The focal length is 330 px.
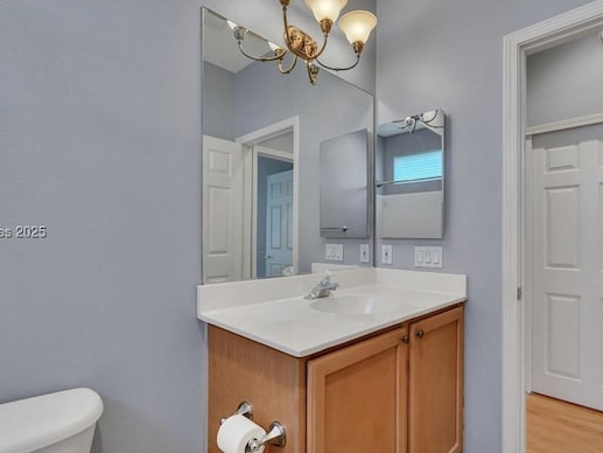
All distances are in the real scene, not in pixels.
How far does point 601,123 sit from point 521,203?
1313 mm

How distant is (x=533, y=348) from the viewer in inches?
92.4

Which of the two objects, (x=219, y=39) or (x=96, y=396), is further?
(x=219, y=39)

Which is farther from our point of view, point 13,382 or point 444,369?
point 444,369

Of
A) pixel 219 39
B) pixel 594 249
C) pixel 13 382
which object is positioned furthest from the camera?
pixel 594 249

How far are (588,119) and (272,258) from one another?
233 centimetres

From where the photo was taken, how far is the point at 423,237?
1.73 meters

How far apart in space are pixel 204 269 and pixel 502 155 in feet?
4.62

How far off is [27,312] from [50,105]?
1.94ft

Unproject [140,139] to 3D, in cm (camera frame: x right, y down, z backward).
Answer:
(-54, -29, -118)

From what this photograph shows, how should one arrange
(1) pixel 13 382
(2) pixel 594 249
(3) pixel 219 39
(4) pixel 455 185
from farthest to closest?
(2) pixel 594 249
(4) pixel 455 185
(3) pixel 219 39
(1) pixel 13 382

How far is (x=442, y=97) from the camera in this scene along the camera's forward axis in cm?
171

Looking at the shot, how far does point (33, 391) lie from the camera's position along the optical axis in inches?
38.4

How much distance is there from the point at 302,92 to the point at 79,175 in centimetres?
103

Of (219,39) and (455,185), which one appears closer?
(219,39)

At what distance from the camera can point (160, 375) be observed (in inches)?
47.3

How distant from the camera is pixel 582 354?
2116 mm

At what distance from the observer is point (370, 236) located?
1974 mm

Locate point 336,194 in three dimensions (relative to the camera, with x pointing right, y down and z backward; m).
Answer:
(0.20, -0.18, -1.83)

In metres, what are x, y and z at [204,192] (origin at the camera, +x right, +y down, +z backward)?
(-0.37, -0.13, -1.32)

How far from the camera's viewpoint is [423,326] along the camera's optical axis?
1.29 metres

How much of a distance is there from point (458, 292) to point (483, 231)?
0.32m

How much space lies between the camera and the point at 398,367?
1165mm
